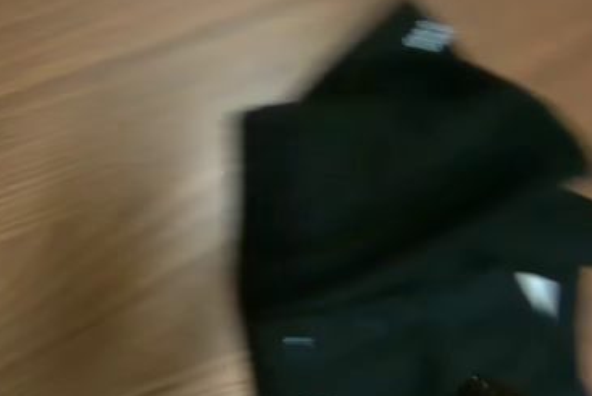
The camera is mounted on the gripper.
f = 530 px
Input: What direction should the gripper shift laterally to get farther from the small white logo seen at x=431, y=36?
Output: Left
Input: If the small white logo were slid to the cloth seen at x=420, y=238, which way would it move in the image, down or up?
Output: Down
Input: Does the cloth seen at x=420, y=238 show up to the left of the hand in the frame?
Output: No
